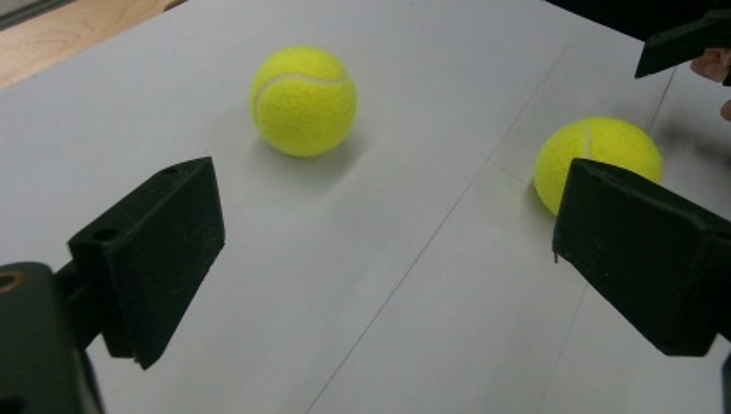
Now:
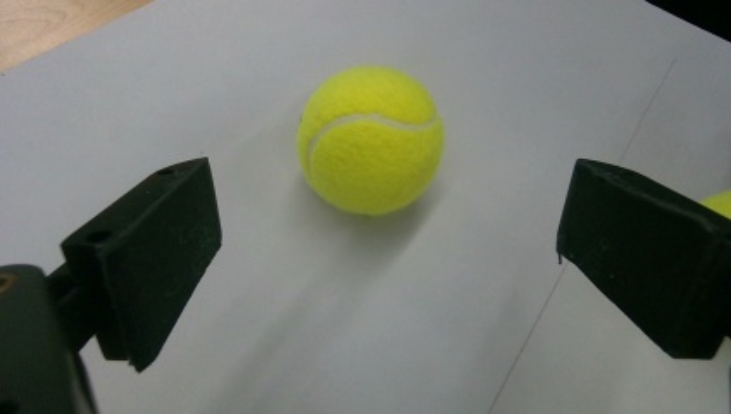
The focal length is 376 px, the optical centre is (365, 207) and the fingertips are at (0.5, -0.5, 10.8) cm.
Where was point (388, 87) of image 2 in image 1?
[307, 56]
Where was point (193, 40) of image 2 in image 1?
[178, 46]
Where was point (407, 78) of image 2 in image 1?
[324, 52]
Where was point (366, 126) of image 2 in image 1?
[291, 82]
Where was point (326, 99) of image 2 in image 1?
[264, 67]
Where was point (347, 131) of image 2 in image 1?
[278, 86]
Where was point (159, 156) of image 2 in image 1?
[149, 138]
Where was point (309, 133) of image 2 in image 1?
[255, 93]
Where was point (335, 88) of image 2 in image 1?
[271, 60]
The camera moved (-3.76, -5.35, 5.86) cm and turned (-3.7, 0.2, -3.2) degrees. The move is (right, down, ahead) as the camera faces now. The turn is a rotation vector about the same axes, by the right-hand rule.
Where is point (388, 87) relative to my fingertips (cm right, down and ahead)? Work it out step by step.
In image 1: (307, 56)
Lens distortion: small
Without the rotation = (307, 56) rotated by (3.7, -0.2, 3.2) degrees = (313, 24)
Disparity in x = 313 - 388 = -75 px
Pixels from centre = 313 - 365 = -52 px
Depth = (focal length · move right - pixels from centre · move ahead) / disparity = (376 · (-3.76) - (-52) · 5.86) / (-75) = (-1413.76 - (-304.72)) / (-75) = -1109.04 / (-75) = 14.8 cm
Right of the camera = (x - centre x) · depth / focal length = (388 - 365) · 14.8 / 376 = 0.9 cm
Down from the camera = (y - centre y) · depth / focal length = (87 - 207) · 14.8 / 376 = -4.7 cm
Offset = (right, down, depth) - fingertips = (0.9, -4.7, 14.8) - (0.5, -0.5, 10.8) = (0.4, -4.2, 4.0) cm
If I closed now, would that point be between the fingertips? no
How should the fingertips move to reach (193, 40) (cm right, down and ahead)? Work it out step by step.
In image 1: (178, 46)
Lens distortion: small
Without the rotation = (178, 46) rotated by (3.7, -0.2, 3.2) degrees = (181, 5)
Disparity in y = 5 - 40 = -35 px
Pixels from centre = 5 - 207 = -202 px
Depth = (focal length · move down - pixels from centre · move ahead) / disparity = (376 · (-5.35) - (-202) · 5.86) / (-35) = (-2011.6 - (-1183.72)) / (-35) = -827.88 / (-35) = 23.7 cm
Right of the camera = (x - centre x) · depth / focal length = (193 - 365) · 23.7 / 376 = -10.8 cm
Down from the camera = (y - centre y) · depth / focal length = (40 - 207) · 23.7 / 376 = -10.5 cm
Offset = (right, down, depth) - fingertips = (-10.8, -10.5, 23.7) - (0.5, -0.5, 10.8) = (-11.3, -10.0, 12.9) cm
If I closed now, would that point be between the fingertips? no
